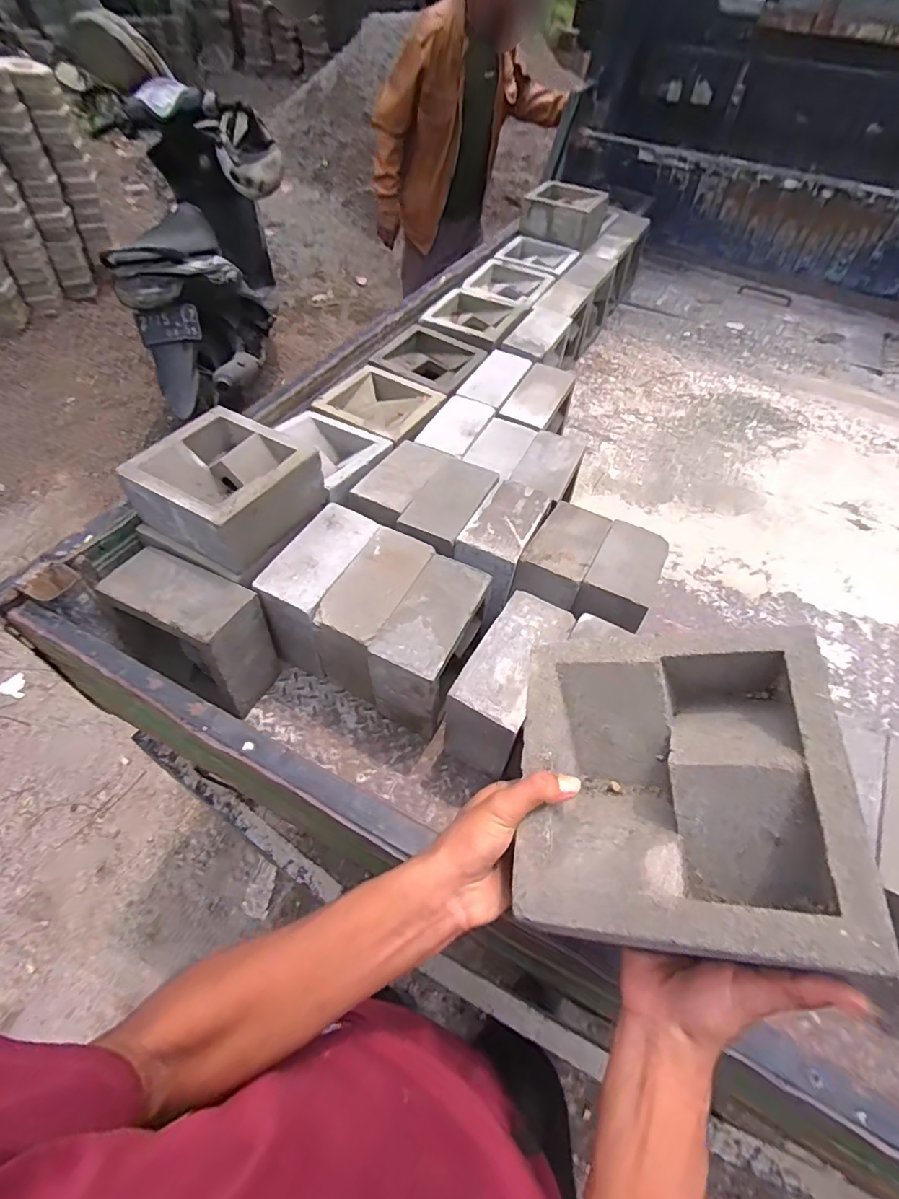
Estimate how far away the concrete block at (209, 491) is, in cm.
78.5
